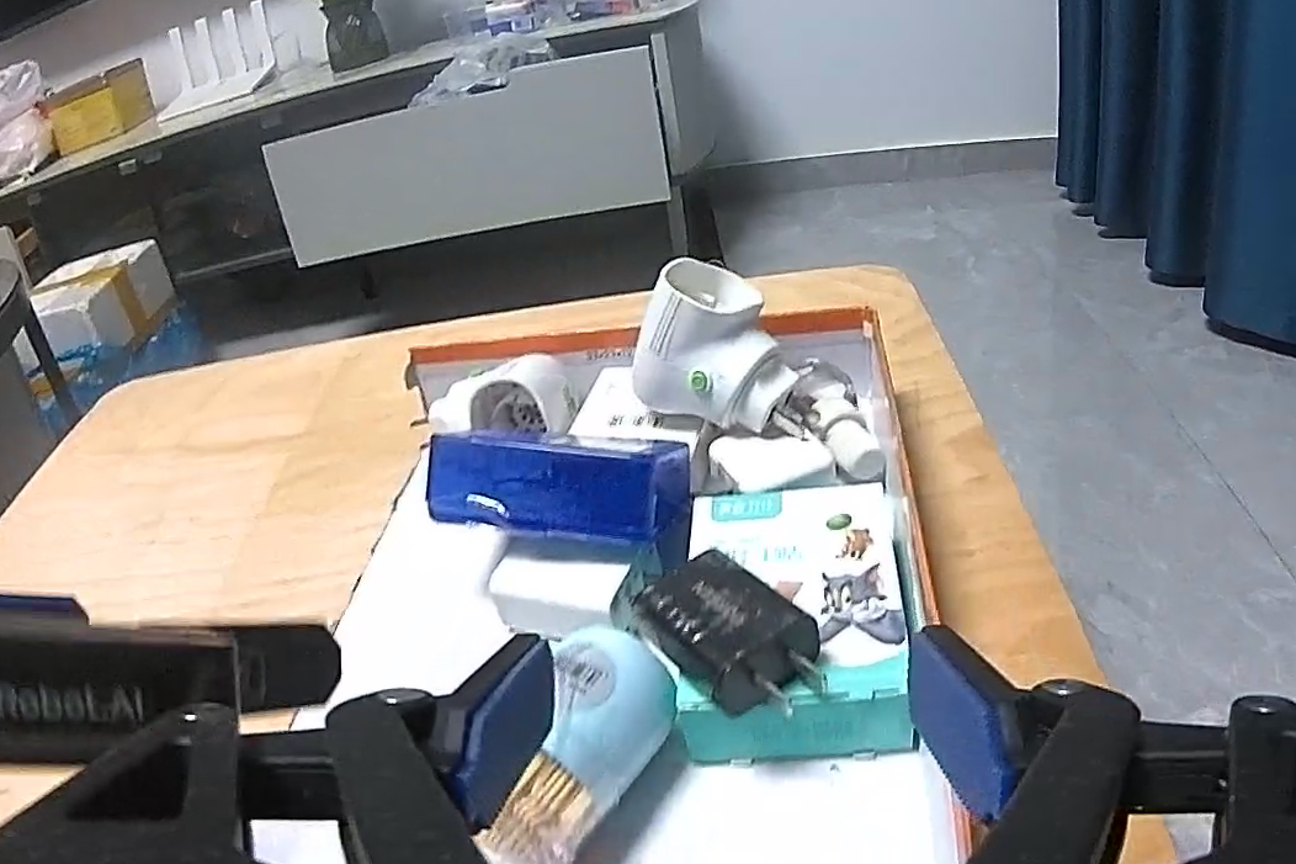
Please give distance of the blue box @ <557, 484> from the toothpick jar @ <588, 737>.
Best guess: 9.7 centimeters.
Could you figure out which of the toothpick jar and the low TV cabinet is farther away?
Probably the low TV cabinet.
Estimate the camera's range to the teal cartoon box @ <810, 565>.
Maybe 28.7 centimeters.
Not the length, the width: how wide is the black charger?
My estimate is 4.8 centimeters.
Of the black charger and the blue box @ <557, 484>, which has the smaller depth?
The black charger, it seems.
